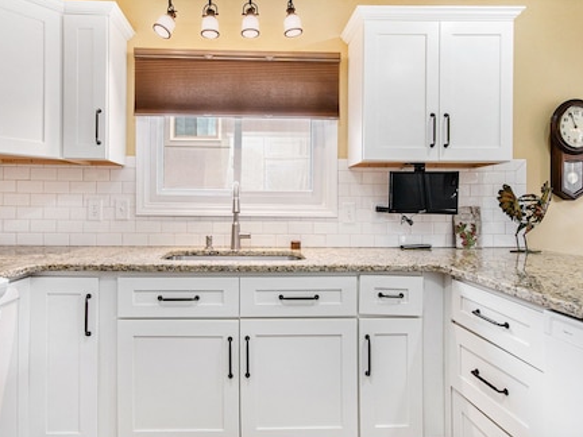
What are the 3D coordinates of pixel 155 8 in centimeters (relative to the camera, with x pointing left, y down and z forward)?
(82, -127, 228)

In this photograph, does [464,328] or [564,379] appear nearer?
[564,379]

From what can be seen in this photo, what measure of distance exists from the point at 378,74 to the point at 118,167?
1580 millimetres

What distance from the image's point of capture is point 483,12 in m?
2.07

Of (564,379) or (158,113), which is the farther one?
(158,113)

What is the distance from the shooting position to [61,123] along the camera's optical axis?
1943 millimetres

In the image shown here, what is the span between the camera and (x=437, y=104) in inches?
83.3

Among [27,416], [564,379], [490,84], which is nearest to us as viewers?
[564,379]

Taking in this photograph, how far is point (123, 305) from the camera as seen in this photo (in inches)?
67.5

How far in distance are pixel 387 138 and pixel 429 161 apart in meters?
0.26

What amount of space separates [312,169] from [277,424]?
1417 mm

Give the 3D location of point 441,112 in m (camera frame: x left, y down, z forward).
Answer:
(-0.78, -0.56, 2.12)

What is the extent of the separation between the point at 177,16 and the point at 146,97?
1.77 ft

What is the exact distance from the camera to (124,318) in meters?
1.72

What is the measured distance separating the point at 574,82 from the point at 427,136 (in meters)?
1.15

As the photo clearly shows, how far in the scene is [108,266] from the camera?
1690 mm

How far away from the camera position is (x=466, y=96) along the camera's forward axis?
2.13 metres

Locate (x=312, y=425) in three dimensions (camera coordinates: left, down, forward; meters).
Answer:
(-0.09, 0.92, 1.83)

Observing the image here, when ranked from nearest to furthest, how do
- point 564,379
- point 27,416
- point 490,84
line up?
1. point 564,379
2. point 27,416
3. point 490,84

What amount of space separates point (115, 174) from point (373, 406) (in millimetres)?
1850

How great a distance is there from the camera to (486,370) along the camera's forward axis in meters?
1.61

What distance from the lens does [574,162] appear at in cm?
250

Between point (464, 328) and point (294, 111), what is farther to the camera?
point (294, 111)
